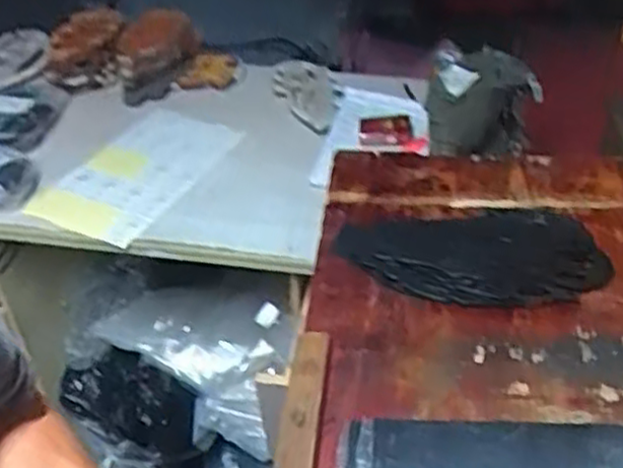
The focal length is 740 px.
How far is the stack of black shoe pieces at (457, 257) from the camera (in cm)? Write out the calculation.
Edge pixels: (336, 254), (608, 255)
Actual span ≈ 30.8 cm
Span in pixels = √((608 - 336)² + (255 - 254)²) = 272 px
Depth = focal length × actual span / span in pixels = 740 × 30.8 / 272 = 83.8 cm
